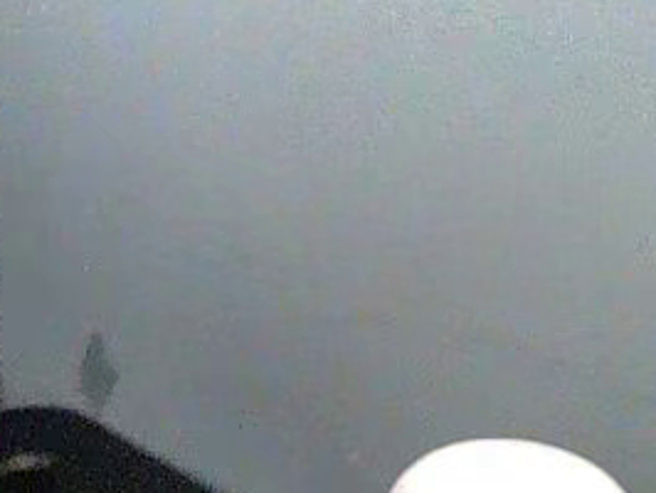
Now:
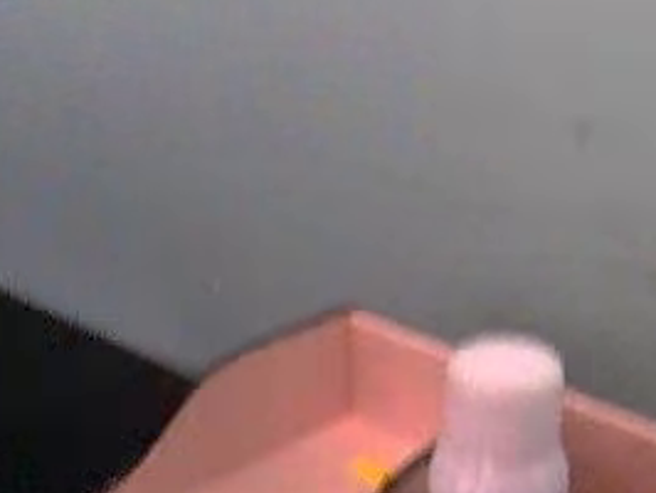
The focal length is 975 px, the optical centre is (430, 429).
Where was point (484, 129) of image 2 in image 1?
out of view
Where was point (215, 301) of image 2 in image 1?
[350, 472]
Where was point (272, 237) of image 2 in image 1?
[424, 413]
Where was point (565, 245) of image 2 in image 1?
out of view
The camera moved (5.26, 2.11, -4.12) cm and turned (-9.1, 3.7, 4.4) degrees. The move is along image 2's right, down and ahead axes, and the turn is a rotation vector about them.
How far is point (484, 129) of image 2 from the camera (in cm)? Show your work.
In image 1: out of view, so can't triangulate
Estimated depth ≈ 46.8 cm
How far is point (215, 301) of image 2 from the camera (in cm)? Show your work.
In image 1: (350, 472)
Lens distortion: small
With the camera's turn undone = (350, 472) rotated by (9.1, -3.7, -4.4) degrees = (283, 325)
Shift in x = 283 − 215 = 68 px
Pixels from centre = 283 − 430 = -147 px
Depth = (focal length × move right − pixels from centre × move ahead) ÷ shift = (975 × 5.26 − (-147) × (-4.12)) ÷ 68 = (5128.5 − 605.64) ÷ 68 = 4522.86 ÷ 68 = 66.5 cm
